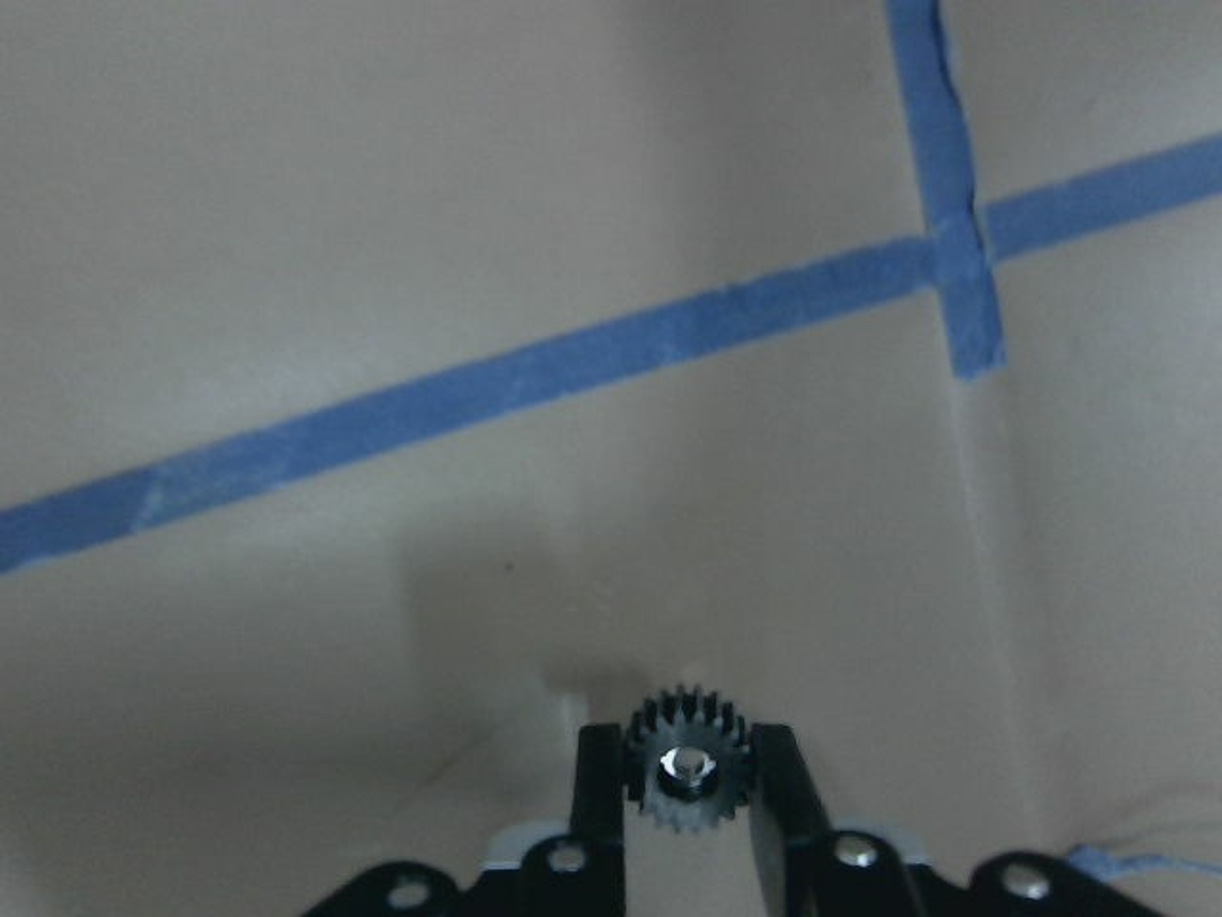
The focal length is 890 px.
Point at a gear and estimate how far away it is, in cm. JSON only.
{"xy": [690, 753], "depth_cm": 14.3}
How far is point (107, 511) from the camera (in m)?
0.144
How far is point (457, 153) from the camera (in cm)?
13.8
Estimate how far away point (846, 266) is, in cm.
14.8
